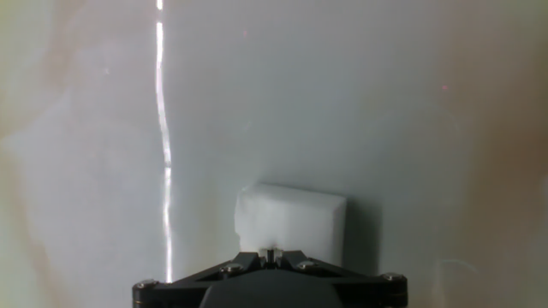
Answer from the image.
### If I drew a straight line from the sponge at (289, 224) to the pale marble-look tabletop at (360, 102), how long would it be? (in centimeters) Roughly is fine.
9 centimeters

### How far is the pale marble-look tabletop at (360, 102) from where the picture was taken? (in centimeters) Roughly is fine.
24 centimeters

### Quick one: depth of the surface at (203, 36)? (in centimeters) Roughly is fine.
27 centimeters

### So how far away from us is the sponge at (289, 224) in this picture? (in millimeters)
235 millimeters

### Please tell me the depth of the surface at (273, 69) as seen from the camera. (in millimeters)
258 millimeters

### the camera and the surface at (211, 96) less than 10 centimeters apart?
no

